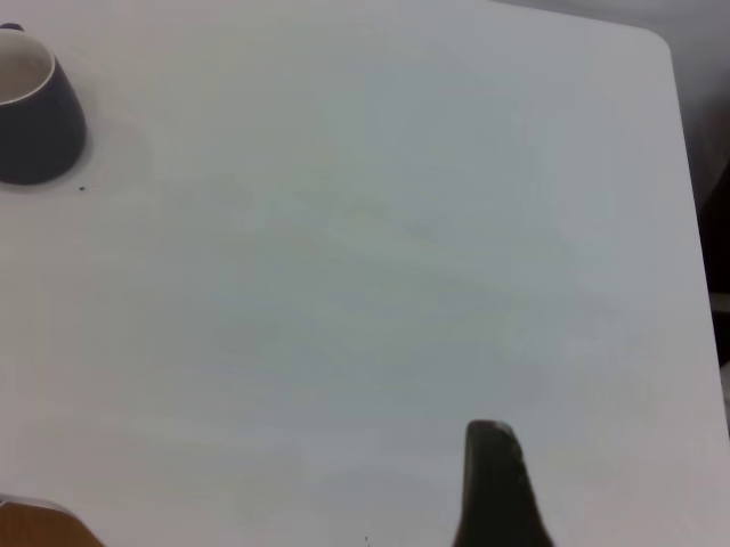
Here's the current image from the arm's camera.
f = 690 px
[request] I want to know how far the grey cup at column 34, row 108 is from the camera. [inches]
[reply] 19.1 in
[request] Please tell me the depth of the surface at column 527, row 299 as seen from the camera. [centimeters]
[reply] 54.0 cm
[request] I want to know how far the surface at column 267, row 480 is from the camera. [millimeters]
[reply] 454 mm
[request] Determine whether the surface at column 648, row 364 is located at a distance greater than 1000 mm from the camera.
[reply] no
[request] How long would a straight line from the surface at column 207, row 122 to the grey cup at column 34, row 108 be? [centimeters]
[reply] 14.4 cm
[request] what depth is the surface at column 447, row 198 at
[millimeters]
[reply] 578 mm
